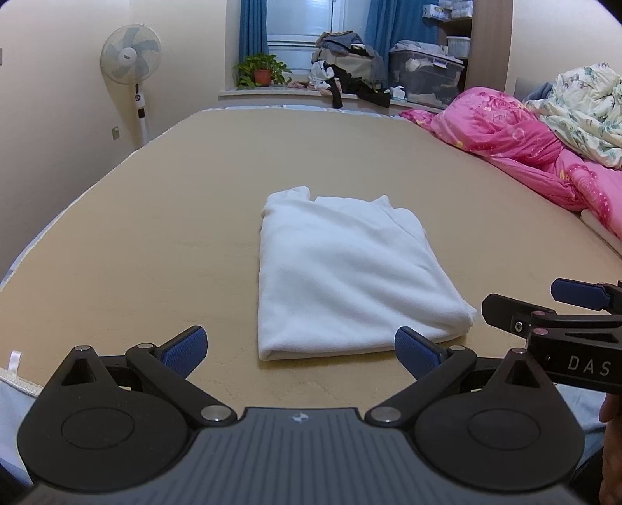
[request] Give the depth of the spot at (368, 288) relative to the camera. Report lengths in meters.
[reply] 0.28m.
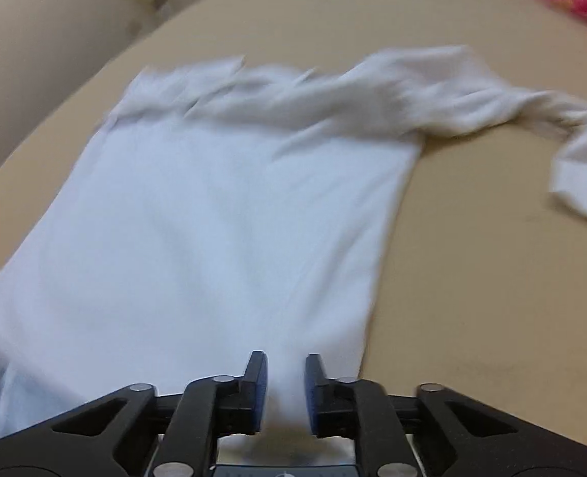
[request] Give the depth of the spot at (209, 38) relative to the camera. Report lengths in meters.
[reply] 0.55m.
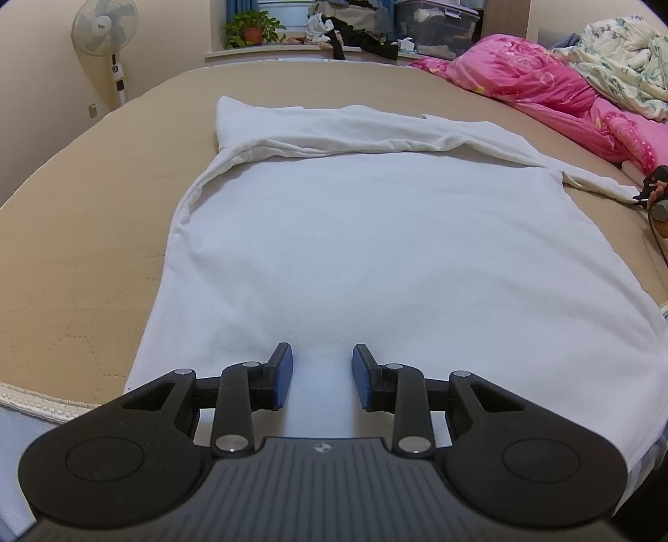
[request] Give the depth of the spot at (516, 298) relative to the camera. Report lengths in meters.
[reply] 0.19m.
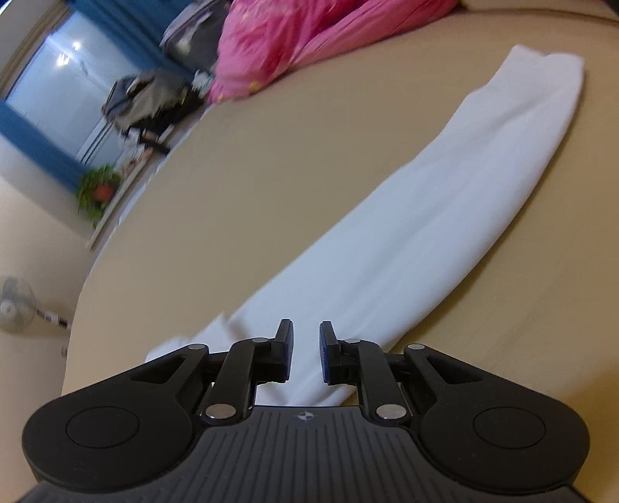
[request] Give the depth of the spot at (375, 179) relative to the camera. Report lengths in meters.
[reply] 0.26m.
